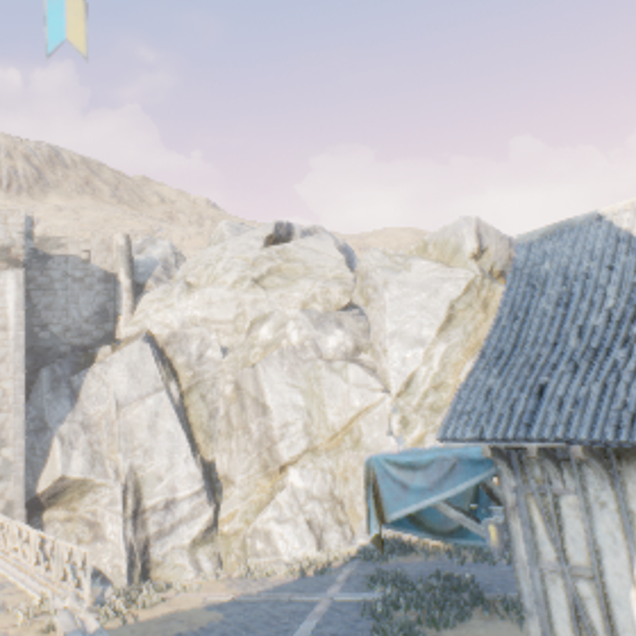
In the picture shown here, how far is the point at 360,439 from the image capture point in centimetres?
3257

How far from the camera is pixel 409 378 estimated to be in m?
32.9

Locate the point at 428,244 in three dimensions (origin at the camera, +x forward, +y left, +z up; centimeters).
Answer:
(3884, -552, 417)

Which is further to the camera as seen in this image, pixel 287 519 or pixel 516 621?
pixel 287 519

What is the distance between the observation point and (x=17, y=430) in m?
33.9

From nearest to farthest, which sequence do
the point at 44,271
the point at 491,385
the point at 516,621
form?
the point at 491,385
the point at 516,621
the point at 44,271

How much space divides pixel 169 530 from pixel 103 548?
299 cm

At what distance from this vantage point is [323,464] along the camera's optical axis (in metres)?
32.9

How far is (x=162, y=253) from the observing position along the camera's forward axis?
145ft

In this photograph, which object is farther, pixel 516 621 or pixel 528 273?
pixel 516 621

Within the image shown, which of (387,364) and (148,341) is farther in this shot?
(148,341)

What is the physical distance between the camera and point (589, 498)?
31.3 feet

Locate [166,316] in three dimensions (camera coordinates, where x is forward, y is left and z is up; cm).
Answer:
(4000, 854, 29)

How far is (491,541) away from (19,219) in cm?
3028

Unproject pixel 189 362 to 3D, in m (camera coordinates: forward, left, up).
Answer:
(38.92, 7.02, -2.07)

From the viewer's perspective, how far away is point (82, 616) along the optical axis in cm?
1704

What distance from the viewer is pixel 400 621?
47.9 ft

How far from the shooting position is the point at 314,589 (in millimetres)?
18366

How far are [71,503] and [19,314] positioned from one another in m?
9.18

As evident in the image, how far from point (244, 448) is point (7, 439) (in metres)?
11.0

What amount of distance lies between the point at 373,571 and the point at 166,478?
17.8 meters

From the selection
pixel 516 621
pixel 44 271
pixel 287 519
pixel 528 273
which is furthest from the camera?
pixel 44 271

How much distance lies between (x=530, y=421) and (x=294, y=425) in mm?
24892
